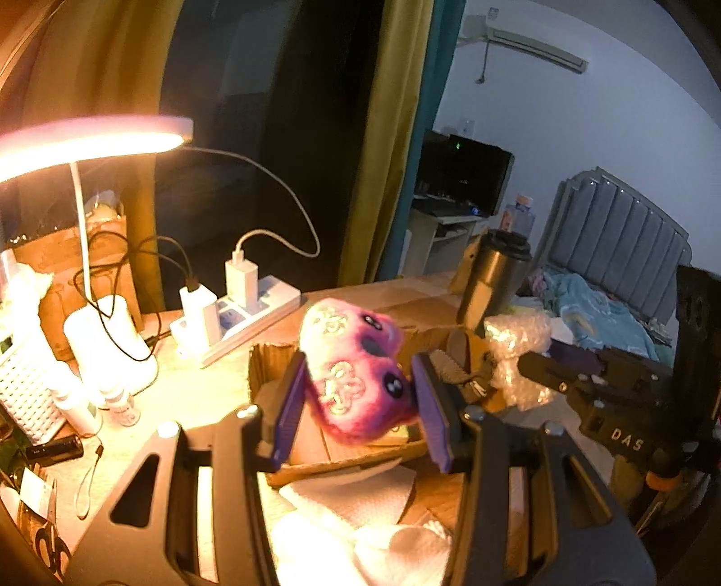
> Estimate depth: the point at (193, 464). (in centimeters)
About 6.2 cm from the camera.
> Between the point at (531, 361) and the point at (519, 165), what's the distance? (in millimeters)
~2014 mm
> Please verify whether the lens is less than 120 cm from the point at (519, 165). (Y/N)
N
